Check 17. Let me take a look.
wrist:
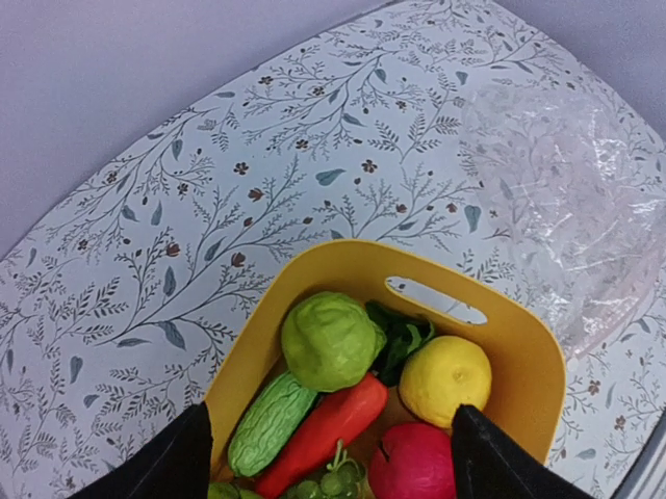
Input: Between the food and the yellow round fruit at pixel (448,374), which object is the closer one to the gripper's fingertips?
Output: The food.
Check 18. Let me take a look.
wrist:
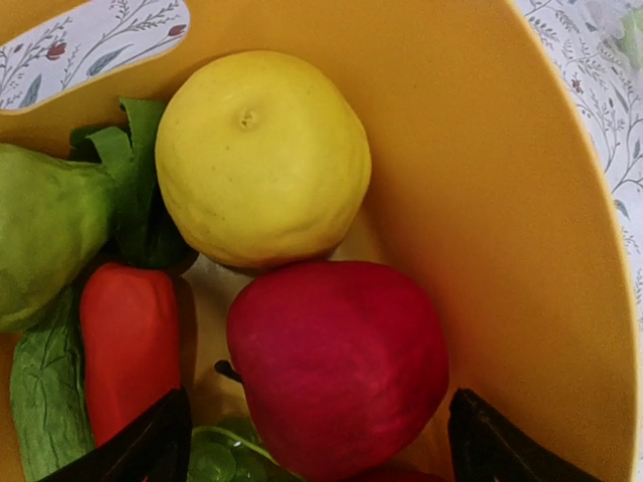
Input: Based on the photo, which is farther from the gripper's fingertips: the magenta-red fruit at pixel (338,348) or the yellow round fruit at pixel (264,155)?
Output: The yellow round fruit.
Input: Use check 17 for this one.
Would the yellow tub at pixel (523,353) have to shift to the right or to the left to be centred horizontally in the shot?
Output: Left.
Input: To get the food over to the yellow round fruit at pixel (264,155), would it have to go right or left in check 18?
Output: Right.
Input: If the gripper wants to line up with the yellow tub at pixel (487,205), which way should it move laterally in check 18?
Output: Right.
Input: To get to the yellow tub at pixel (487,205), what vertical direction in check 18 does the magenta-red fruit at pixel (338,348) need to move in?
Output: Up.
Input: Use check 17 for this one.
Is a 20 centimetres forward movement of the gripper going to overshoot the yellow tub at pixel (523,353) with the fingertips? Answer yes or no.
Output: Yes.
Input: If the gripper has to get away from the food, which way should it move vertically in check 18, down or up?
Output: Down.
